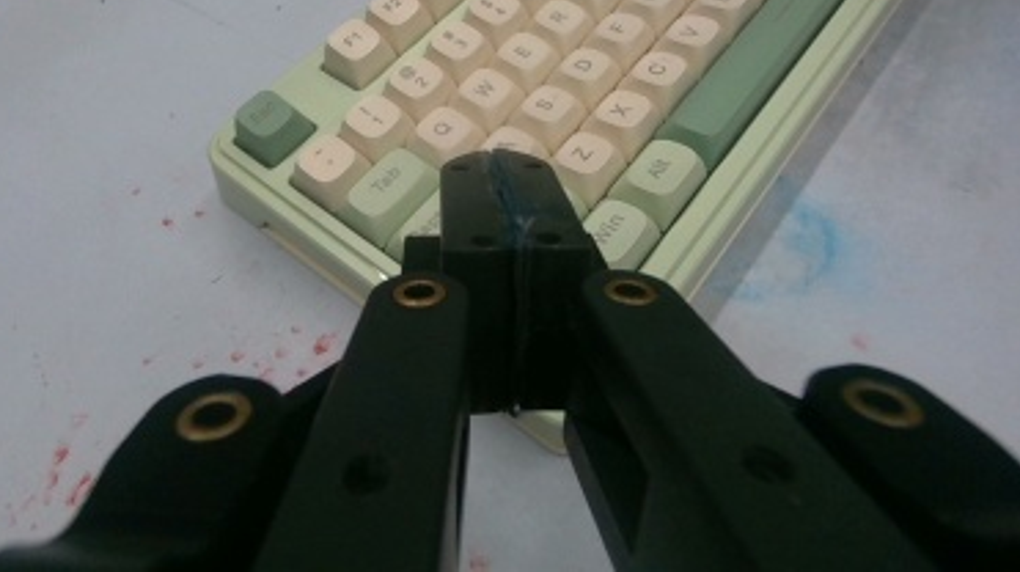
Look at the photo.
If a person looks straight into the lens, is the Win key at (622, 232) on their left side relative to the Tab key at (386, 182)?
yes
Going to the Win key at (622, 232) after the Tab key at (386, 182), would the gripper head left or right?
right
